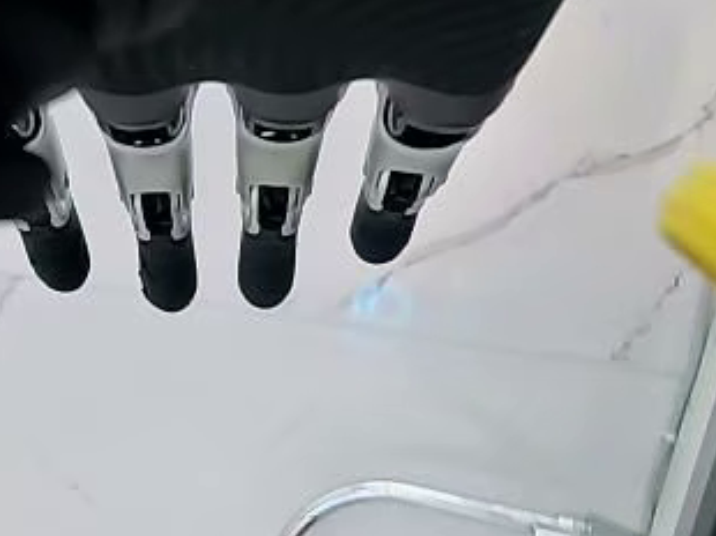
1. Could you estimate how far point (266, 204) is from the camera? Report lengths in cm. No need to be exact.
16 cm
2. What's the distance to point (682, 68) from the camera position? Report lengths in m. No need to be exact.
0.65 m
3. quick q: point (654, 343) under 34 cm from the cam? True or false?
false
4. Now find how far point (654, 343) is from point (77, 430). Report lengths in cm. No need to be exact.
57 cm
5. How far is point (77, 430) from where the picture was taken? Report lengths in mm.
753 mm
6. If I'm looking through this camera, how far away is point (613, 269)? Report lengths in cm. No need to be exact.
66 cm
